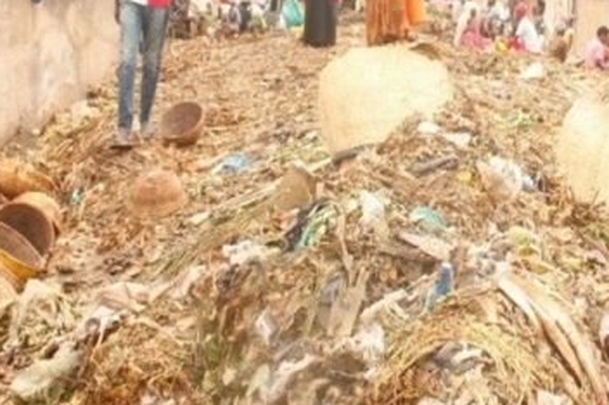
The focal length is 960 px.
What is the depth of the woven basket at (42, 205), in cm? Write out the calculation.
Edge pixels: (15, 197), (62, 229)
True span ≈ 30.6 cm
Span in the image = √((62 - 15)² + (229 - 197)²) = 57 px
Distance = focal length × true span / span in the image = 960 × 30.6 / 57 = 515.4 cm
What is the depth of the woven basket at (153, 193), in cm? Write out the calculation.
Edge pixels: (126, 197), (187, 197)
True span ≈ 32.5 cm
Span in the image = 187 - 126 = 61 px
Distance = focal length × true span / span in the image = 960 × 32.5 / 61 = 511.5 cm
